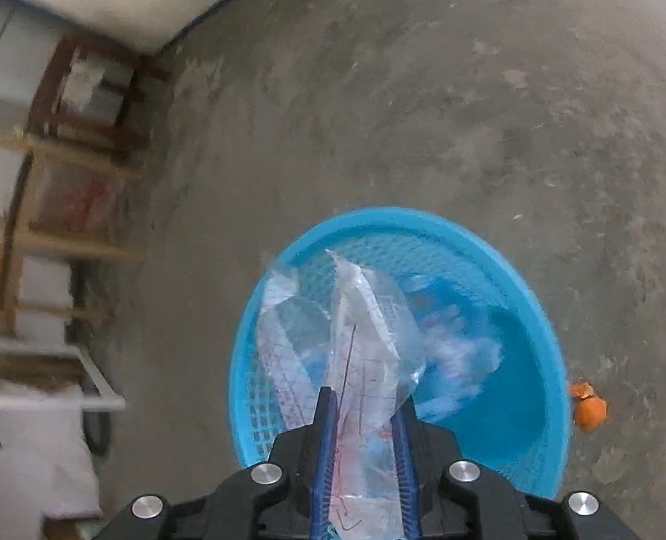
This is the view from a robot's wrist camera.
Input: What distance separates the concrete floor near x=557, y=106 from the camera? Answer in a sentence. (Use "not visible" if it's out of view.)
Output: It's roughly 34.9 cm from the lens.
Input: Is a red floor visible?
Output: no
